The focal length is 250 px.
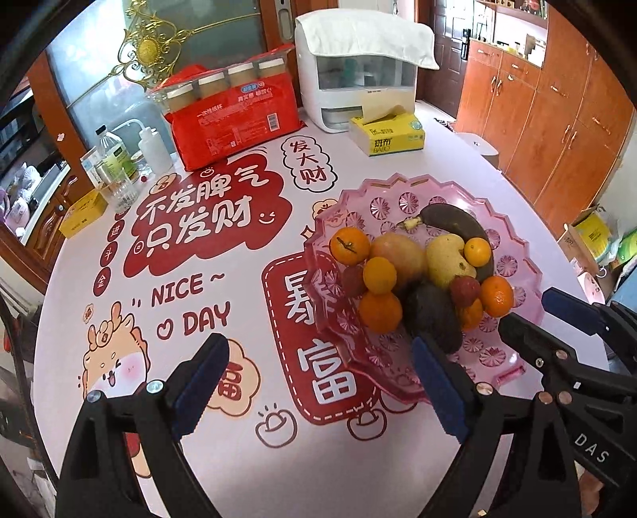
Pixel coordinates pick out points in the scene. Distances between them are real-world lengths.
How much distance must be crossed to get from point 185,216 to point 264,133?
0.835 feet

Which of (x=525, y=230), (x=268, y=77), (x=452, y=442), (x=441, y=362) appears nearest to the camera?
(x=441, y=362)

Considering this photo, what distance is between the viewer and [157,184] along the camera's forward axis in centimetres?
46.8

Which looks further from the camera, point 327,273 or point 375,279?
point 327,273

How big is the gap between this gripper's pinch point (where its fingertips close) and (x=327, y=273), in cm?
11.6

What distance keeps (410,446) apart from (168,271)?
1.288 feet

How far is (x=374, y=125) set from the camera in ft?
1.344

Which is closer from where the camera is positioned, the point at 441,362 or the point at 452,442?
the point at 441,362

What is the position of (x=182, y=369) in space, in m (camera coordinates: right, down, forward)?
(-0.052, 0.039, 0.079)

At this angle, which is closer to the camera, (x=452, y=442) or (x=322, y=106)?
(x=452, y=442)

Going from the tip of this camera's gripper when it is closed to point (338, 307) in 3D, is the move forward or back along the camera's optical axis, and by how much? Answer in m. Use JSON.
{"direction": "forward", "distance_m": 0.096}

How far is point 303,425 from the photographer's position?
21.2 centimetres

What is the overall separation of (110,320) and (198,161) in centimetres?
36.3

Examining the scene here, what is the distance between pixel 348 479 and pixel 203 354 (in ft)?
0.679

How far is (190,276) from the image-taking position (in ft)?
1.044

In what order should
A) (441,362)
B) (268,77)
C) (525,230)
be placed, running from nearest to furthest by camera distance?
(441,362) → (525,230) → (268,77)

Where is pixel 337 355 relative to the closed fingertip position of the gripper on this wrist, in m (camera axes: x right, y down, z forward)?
(0.022, 0.056, 0.119)

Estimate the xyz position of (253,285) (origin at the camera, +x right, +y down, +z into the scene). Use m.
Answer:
(-0.081, 0.019, 0.303)

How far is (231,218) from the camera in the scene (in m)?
0.372

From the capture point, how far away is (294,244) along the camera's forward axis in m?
0.332

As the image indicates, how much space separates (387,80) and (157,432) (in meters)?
0.618

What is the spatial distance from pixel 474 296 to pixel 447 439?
0.154 meters

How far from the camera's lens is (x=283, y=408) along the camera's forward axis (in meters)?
0.222

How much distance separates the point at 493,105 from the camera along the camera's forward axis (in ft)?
3.821

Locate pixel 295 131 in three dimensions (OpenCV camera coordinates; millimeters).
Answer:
(-52, -332, 518)

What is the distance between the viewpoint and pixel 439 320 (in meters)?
0.206

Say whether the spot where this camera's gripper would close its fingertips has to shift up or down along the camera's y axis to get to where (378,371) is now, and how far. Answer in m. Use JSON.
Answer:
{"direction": "down", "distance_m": 0.044}
